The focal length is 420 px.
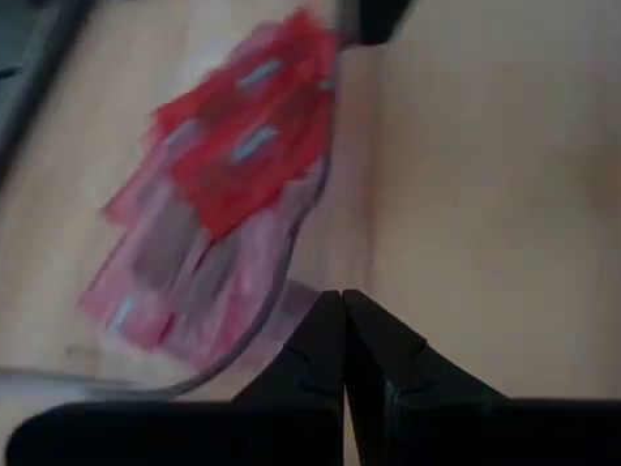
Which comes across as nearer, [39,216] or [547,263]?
[547,263]

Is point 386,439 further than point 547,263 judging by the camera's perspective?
No

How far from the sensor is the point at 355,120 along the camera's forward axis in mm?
232

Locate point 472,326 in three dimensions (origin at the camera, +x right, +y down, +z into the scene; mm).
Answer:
(64, 37, 167)

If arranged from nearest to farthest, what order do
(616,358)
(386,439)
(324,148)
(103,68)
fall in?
(386,439) → (616,358) → (324,148) → (103,68)

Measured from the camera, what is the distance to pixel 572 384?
14.8 centimetres

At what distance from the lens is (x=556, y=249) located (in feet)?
0.555

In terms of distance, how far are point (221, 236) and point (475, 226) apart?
11.7 cm

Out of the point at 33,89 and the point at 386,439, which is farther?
the point at 33,89

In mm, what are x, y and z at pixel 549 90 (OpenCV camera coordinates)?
(112, -67, 201)

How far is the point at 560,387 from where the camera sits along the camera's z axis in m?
0.149

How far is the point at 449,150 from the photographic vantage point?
204 millimetres

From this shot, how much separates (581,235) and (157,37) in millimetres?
329

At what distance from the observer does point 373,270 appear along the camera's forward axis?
191 mm

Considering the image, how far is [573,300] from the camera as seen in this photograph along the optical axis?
160 millimetres

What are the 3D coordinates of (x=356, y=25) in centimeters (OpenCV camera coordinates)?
(1.8, -8.2, 16.8)

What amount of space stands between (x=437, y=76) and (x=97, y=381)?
24.1 centimetres

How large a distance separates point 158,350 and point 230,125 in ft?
0.393

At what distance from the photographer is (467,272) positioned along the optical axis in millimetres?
177

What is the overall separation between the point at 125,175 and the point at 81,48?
0.589 feet

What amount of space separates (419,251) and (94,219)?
207mm

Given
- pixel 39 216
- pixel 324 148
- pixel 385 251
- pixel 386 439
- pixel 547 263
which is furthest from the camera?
pixel 39 216

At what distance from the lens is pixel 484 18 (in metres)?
0.233
